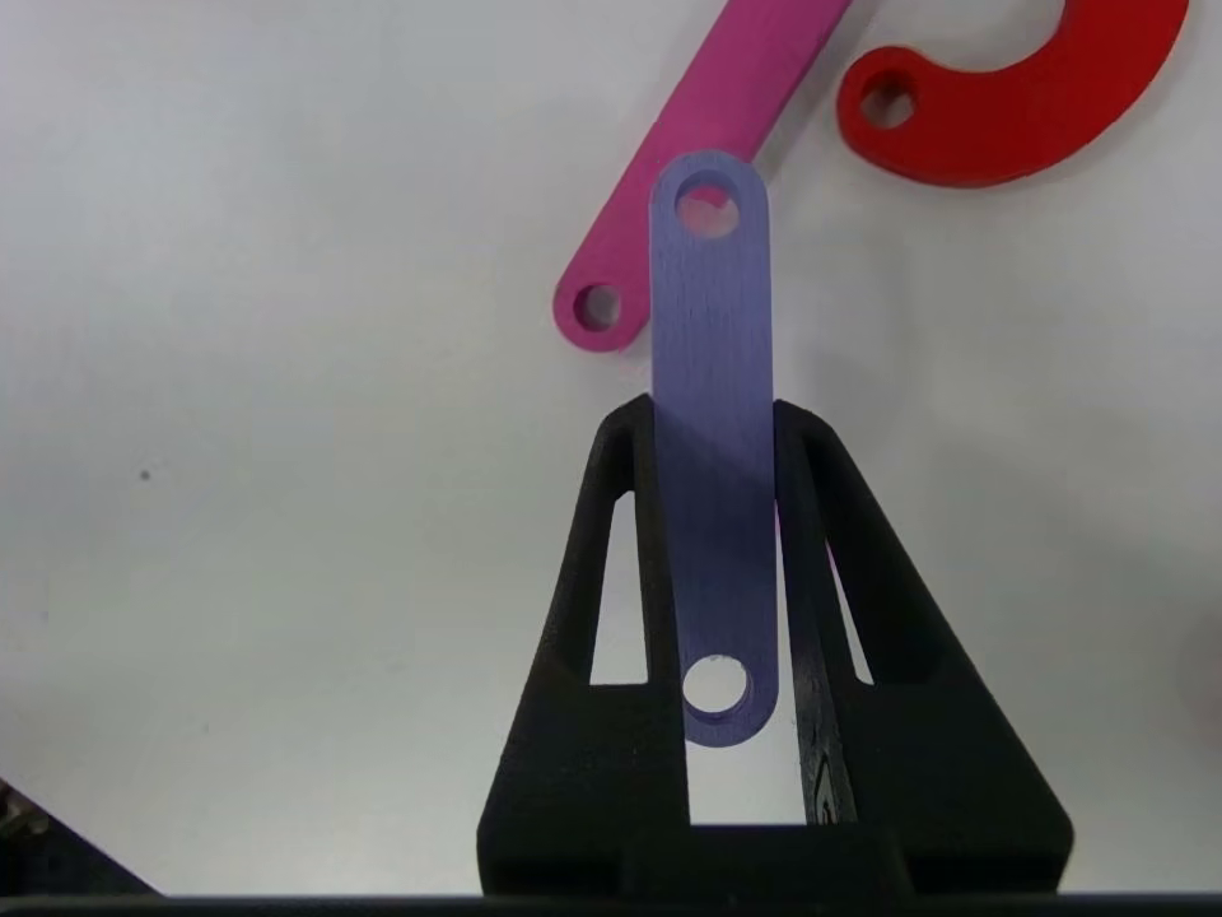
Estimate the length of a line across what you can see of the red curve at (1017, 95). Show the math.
True size ≈ 5.5 cm
Endpoints: (845, 140), (1168, 57)
Size in pixels = √((1168 − 845)² + (140 − 57)²) = 333 px
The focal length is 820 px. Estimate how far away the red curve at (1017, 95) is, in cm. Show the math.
Depth = focal length × true size / size in pixels = 820 × 5.5 / 333 = 13.5 cm
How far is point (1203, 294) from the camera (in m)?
0.15
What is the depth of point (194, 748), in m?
0.18
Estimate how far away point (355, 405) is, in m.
0.17
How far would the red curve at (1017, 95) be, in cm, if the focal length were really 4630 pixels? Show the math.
Depth = focal length × true size / size in pixels = 4630 × 5.5 / 333 = 76.5 cm
